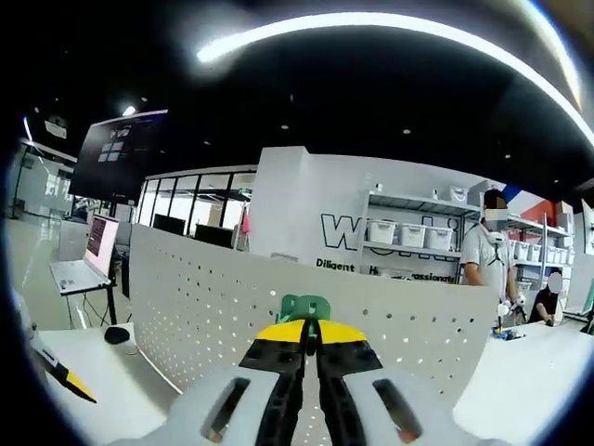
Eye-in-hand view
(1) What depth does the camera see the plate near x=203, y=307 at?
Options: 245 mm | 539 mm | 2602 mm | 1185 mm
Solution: 245 mm
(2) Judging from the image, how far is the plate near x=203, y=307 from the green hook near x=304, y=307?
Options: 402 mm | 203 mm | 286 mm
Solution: 203 mm
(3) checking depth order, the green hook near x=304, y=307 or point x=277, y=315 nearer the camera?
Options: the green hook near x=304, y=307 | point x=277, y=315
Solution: the green hook near x=304, y=307
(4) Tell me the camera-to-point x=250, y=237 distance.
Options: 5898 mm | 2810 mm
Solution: 2810 mm
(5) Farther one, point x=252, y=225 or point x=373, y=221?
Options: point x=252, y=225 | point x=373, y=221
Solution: point x=252, y=225
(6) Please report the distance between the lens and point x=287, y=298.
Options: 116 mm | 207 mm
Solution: 207 mm
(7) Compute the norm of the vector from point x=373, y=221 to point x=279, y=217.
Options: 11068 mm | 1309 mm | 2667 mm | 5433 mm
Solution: 1309 mm
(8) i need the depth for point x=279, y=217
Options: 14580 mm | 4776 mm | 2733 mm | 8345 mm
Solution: 2733 mm
